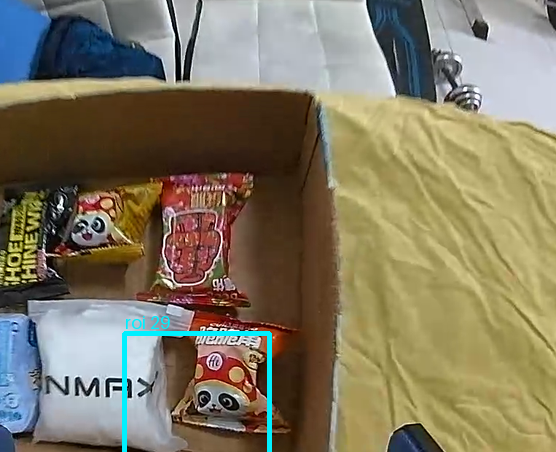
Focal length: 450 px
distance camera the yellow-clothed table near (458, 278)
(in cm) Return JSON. {"answer_cm": 38.6}
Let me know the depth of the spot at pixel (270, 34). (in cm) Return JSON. {"answer_cm": 96.2}
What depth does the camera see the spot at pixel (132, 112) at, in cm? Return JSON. {"answer_cm": 32.7}
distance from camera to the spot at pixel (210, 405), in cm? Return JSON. {"answer_cm": 28.4}
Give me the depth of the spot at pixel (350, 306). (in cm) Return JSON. {"answer_cm": 36.8}
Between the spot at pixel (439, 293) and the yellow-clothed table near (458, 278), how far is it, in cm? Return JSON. {"answer_cm": 2.6}
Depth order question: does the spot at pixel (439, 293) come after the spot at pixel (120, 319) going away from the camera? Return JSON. {"answer": true}
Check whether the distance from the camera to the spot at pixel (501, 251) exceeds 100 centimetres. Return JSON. {"answer": false}
